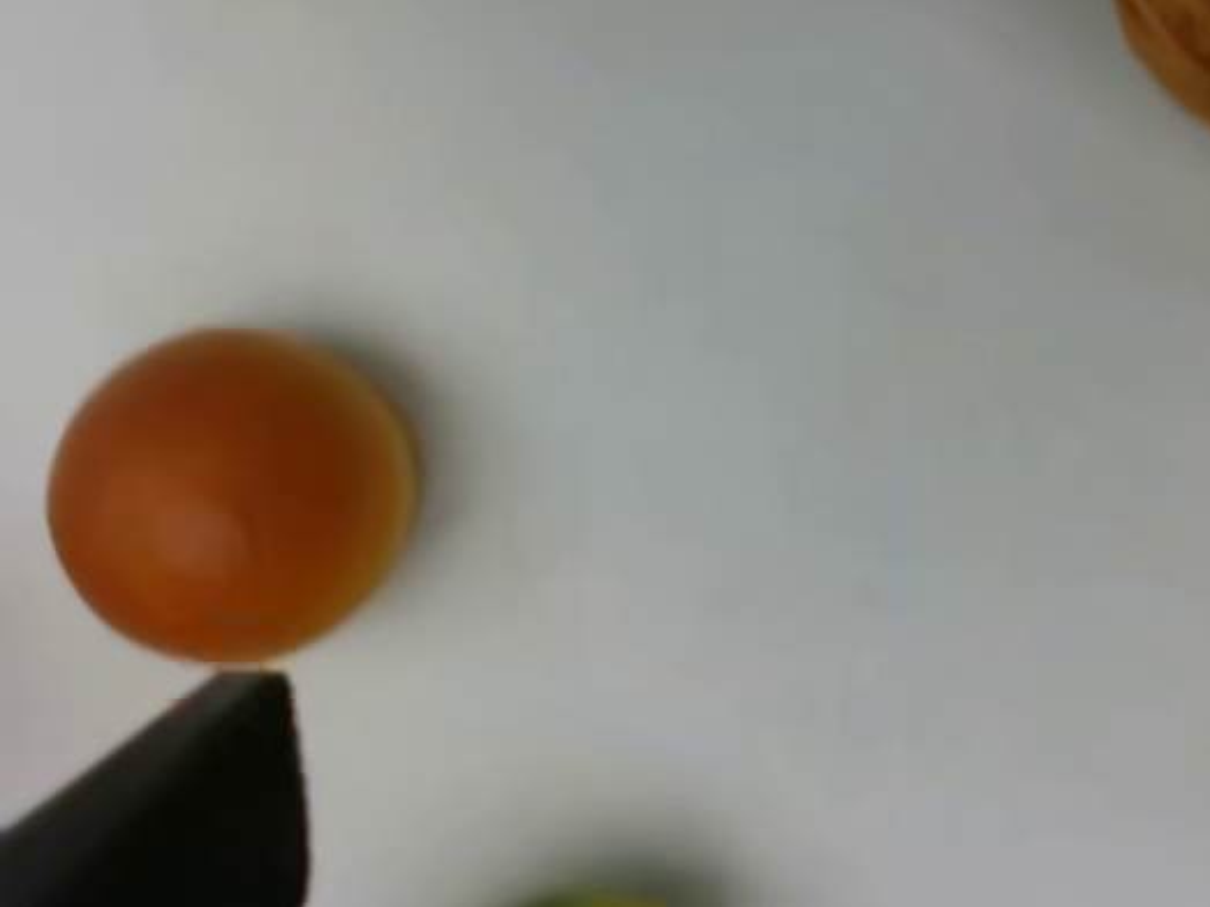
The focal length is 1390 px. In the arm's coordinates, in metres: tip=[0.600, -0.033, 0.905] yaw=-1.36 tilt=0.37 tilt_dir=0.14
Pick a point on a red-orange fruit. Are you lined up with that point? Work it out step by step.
Red-orange fruit: at (227, 487)
Where the gripper would land: (740, 498)
Error right in the image ≈ -0.088 m
Error up in the image ≈ 0.010 m
Image right, in the arm's axes = (cos(yaw), sin(yaw)) = (cos(-1.36), sin(-1.36)) = (0.209, -0.978)
Image up, in the arm's axes = (-sin(yaw), cos(yaw)) = (0.978, 0.209)
Move = error right × image right + error up × image up = -0.088 × (0.209, -0.978) + 0.010 × (0.978, 0.209) = (-0.009, 0.088) m
New position = tip + move = (0.600, -0.033) + (-0.009, 0.088) = (0.591, 0.055) m
Distance to move = √((-0.009)² + 0.088²) = 0.088 m
Lined up (within 0.02 m)? 0.088 ≥ 0.02, so no
